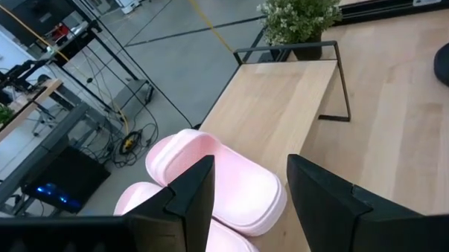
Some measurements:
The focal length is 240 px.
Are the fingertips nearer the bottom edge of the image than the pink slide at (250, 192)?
no
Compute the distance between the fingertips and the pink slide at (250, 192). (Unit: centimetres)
17.4 cm
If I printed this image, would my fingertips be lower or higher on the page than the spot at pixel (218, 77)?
lower
